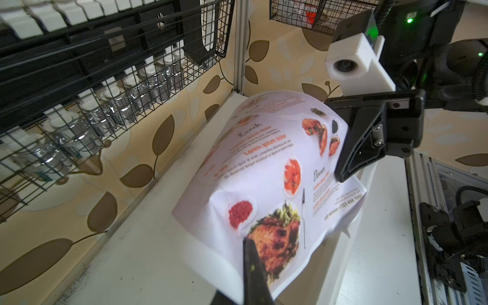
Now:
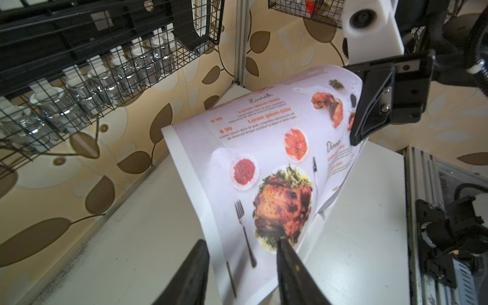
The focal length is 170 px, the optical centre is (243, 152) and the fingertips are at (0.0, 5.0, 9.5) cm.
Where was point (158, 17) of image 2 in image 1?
[170, 34]
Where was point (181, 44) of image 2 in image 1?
[191, 60]
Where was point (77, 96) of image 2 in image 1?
[91, 119]
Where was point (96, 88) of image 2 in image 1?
[109, 109]
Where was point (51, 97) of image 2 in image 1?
[68, 124]
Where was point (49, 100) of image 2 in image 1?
[65, 126]
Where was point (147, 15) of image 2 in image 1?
[159, 32]
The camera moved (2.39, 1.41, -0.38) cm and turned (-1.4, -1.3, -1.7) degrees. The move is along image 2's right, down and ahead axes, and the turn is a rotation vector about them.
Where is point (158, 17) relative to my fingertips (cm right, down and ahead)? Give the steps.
In image 1: (170, 34)
Lens distortion: small
With the camera's turn undone = (170, 34) rotated by (1.4, 1.3, 1.7) degrees = (177, 27)
Shift in x = 177 - 158 = 19 px
Pixels from centre = 177 - 243 = -66 px
Depth = (focal length * move right - pixels from centre * move ahead) / shift = (170 * 2.39 - (-66) * (-0.38)) / 19 = (406.3 - 25.08) / 19 = 381.22 / 19 = 20.1 cm
Right of the camera: about -10.1 cm
Down from the camera: about -15.0 cm
Offset = (right, down, depth) - fingertips = (-10.1, -15.0, 20.1) - (0.0, 5.0, 9.5) = (-10.1, -20.0, 10.6) cm
If I closed now, would that point be between the fingertips? no
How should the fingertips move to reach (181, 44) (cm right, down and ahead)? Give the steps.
In image 1: (191, 60)
Lens distortion: small
With the camera's turn undone = (191, 60) rotated by (1.4, 1.3, 1.7) degrees = (197, 54)
Shift in x = 197 - 181 = 16 px
Pixels from centre = 197 - 243 = -46 px
Depth = (focal length * move right - pixels from centre * move ahead) / shift = (170 * 2.39 - (-46) * (-0.38)) / 16 = (406.3 - 17.48) / 16 = 388.82 / 16 = 24.3 cm
Right of the camera: about -8.8 cm
Down from the camera: about -14.5 cm
Offset = (right, down, depth) - fingertips = (-8.8, -14.5, 24.3) - (0.0, 5.0, 9.5) = (-8.8, -19.5, 14.8) cm
If I closed now, would that point be between the fingertips? no
